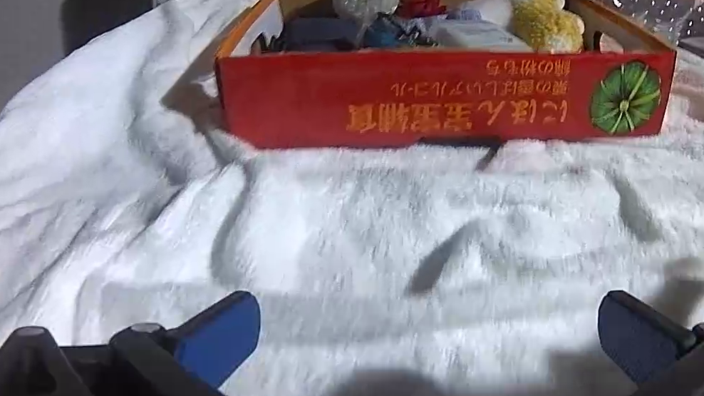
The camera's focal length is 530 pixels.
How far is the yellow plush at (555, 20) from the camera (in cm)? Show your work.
Physical size: about 6.5 cm
Edge pixels: (511, 20), (582, 20)
Size in pixels = 582 - 511 = 71 px
Distance = focal length * physical size / size in pixels = 530 * 6.5 / 71 = 48.5 cm
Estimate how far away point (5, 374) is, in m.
0.065
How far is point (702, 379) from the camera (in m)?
0.074
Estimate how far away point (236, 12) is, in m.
0.507
